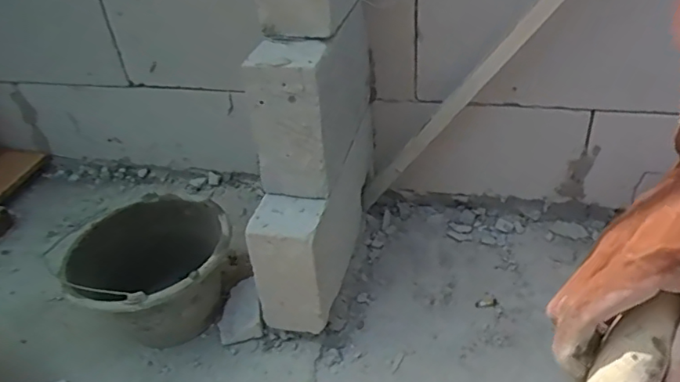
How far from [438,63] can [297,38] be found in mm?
292

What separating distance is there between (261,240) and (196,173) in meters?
0.51

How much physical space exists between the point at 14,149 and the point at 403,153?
0.90 m

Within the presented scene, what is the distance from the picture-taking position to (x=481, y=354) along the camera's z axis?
2.732 feet

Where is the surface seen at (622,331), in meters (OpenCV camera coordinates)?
(0.157, 0.078, 0.306)

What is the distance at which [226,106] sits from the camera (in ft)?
3.55

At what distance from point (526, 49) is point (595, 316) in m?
0.64

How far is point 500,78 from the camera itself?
895 mm

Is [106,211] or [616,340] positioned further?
[106,211]

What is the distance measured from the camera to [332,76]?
0.72 metres

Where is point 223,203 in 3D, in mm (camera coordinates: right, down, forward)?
(-243, 25, 1152)

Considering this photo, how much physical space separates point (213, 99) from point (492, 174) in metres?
0.56

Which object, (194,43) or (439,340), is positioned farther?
(194,43)

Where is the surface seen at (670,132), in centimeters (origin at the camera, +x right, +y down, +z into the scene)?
(52.4, -9.3, 87.6)

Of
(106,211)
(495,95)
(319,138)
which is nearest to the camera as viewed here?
(319,138)

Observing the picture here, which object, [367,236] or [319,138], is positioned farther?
[367,236]

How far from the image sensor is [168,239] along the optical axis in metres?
0.91

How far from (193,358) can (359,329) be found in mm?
259

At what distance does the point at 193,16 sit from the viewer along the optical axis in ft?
3.36

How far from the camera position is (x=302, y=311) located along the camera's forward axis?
0.79m

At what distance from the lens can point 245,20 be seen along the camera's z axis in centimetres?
115.5

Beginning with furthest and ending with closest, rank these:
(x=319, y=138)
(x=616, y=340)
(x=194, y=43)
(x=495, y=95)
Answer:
(x=194, y=43) → (x=495, y=95) → (x=319, y=138) → (x=616, y=340)

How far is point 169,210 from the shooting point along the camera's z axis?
0.92 metres
